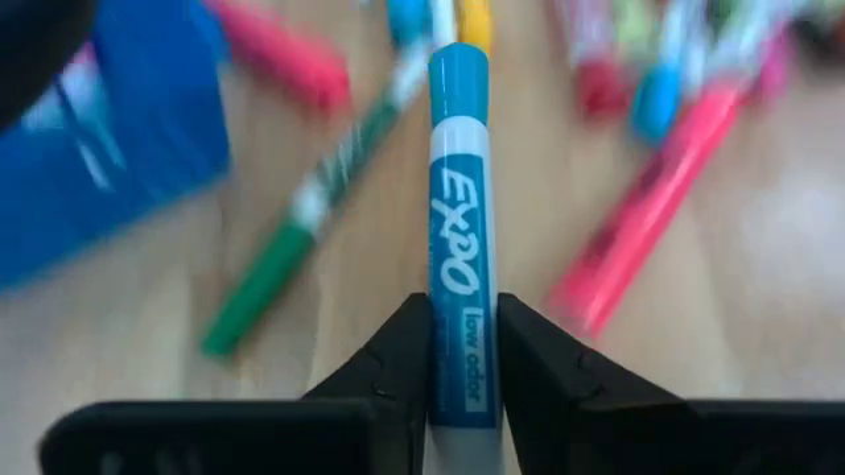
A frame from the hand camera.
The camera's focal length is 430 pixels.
gripper-frame in-plane TCP move to the light blue Expo marker at [460, 238]	left 2 mm and up 23 mm
